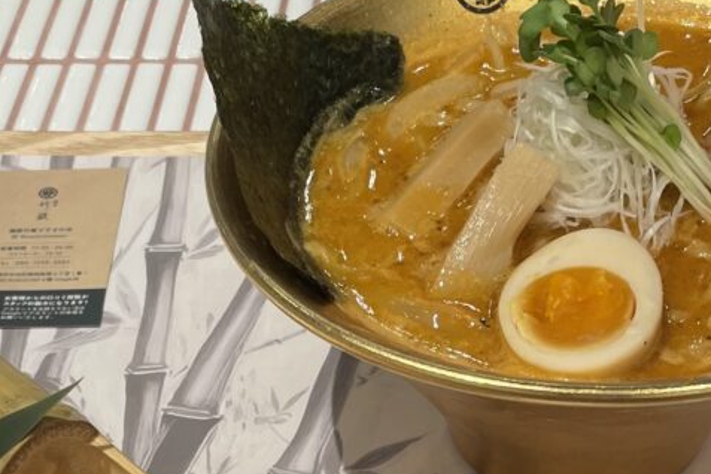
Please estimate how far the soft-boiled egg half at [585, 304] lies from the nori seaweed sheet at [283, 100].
10.7 cm or so.

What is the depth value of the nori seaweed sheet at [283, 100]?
Roughly 40.1 cm from the viewpoint.

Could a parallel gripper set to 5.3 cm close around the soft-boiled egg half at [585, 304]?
yes

